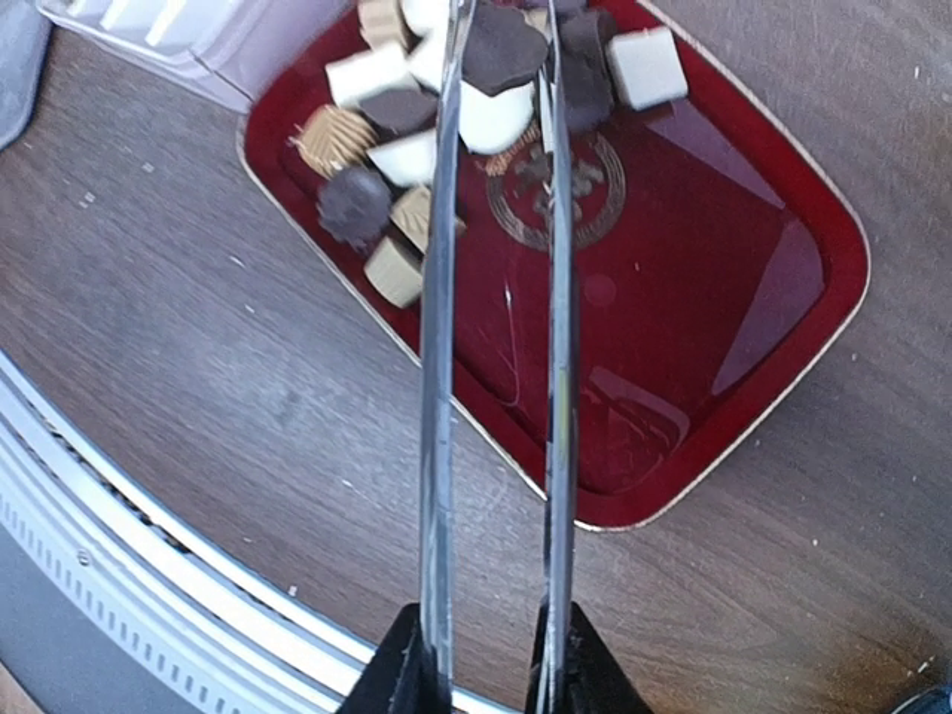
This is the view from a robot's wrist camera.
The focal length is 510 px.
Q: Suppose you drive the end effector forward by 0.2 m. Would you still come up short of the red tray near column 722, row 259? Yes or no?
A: no
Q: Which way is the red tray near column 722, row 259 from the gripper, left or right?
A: right
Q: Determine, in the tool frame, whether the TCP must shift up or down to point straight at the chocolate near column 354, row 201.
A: Shift up.
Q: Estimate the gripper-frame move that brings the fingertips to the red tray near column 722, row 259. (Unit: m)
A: It's 0.094 m to the right, 0.047 m up and 0.122 m forward in the gripper's frame.
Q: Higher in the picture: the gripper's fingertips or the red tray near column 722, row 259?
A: The red tray near column 722, row 259 is higher in the picture.
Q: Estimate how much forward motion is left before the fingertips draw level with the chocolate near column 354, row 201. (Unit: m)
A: Close to 0.126 m.
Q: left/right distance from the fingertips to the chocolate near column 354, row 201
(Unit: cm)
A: That's 5.1 cm to the left.
